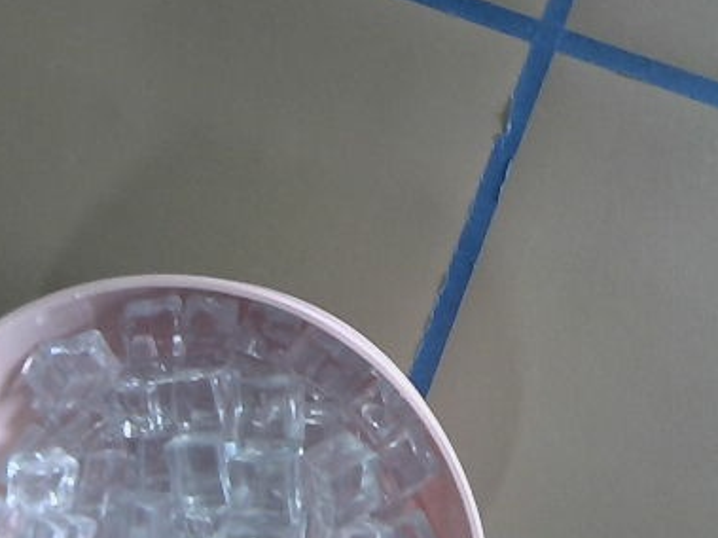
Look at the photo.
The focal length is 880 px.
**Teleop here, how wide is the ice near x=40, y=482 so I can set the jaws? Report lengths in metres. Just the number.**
0.024

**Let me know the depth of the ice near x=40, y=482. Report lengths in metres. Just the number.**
0.311

